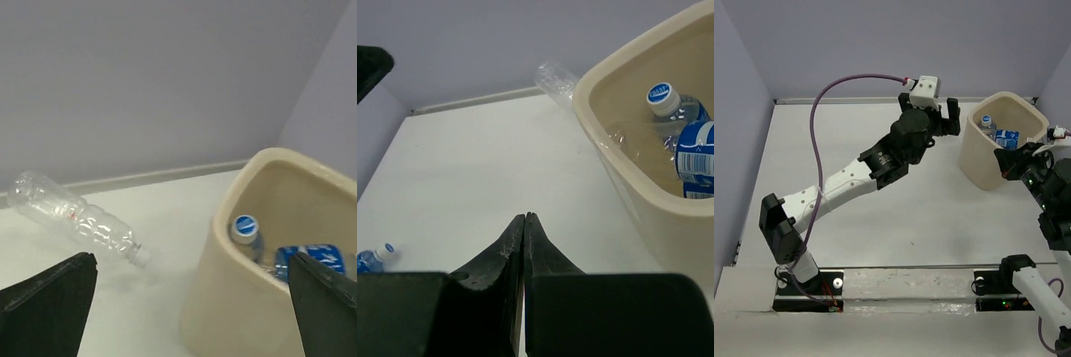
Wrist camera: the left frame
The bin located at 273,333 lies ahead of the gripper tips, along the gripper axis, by 5.1 cm.
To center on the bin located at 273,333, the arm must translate right.
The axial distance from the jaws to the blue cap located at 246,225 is 16.8 cm.
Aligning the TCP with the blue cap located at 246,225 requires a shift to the right.
